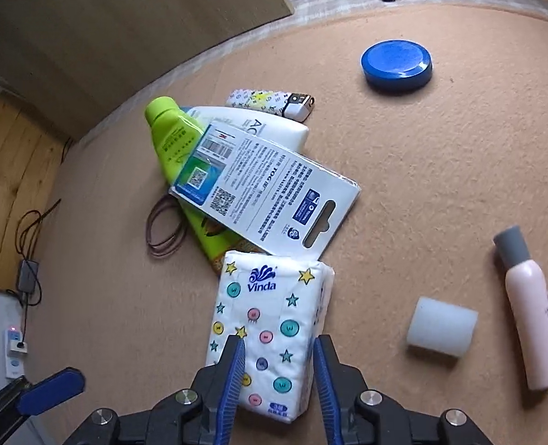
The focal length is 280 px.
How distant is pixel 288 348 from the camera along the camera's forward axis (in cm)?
11.2

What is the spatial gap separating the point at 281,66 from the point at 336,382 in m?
0.251

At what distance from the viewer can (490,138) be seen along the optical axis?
125 millimetres

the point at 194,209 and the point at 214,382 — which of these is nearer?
the point at 214,382

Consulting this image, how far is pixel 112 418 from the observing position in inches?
2.24

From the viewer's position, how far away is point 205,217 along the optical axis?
178 mm

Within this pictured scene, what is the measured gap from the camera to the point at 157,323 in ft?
0.642

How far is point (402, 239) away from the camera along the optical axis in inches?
5.22

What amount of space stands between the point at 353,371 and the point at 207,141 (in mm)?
159

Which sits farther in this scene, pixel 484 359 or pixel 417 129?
pixel 417 129

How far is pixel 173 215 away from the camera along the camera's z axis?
227 mm

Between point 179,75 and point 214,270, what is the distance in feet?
1.011

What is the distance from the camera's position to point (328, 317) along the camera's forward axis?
0.448 feet

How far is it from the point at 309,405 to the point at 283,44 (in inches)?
11.92

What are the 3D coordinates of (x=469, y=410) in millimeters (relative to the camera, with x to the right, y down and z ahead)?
(90, 80, 85)

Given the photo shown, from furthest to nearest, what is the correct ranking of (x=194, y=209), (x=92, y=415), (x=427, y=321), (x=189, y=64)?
(x=189, y=64) → (x=194, y=209) → (x=427, y=321) → (x=92, y=415)

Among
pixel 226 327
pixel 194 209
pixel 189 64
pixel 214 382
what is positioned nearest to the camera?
pixel 214 382

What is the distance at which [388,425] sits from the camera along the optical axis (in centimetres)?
5.5

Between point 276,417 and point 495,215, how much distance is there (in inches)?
5.68

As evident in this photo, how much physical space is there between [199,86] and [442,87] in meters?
0.250

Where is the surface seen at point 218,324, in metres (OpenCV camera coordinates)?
(-0.027, 0.050, 0.132)

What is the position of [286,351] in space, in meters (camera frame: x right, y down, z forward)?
(0.005, 0.054, 0.112)

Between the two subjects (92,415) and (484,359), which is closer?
(92,415)
